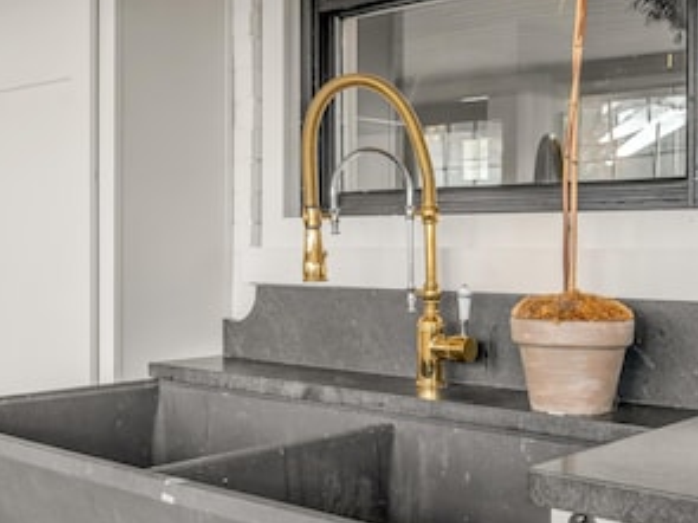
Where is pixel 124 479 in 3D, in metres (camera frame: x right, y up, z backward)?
(-0.29, -0.28, -1.32)

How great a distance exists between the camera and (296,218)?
2428 mm

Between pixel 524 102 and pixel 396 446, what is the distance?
2.47 feet

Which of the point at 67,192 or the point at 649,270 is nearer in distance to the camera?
the point at 649,270

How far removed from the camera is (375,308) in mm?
2180

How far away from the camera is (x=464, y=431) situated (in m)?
1.78

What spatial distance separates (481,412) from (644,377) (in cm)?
29

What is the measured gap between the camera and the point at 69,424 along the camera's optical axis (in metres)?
2.03

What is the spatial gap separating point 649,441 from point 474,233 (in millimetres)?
1014

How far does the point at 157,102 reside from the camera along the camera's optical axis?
7.66 ft

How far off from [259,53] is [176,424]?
2.93 ft

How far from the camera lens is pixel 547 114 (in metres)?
2.12

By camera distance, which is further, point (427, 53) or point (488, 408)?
point (427, 53)

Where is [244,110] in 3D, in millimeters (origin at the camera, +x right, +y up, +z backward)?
(-248, 358, -2488)

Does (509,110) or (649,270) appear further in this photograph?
(509,110)

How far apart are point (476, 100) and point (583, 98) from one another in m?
0.25

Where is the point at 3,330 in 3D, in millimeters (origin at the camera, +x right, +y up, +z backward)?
(-840, -166, -2490)

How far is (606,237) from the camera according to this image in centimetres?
195

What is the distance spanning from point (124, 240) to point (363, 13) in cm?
75

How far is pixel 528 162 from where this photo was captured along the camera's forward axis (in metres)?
2.15

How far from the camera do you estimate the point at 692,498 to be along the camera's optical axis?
908 mm
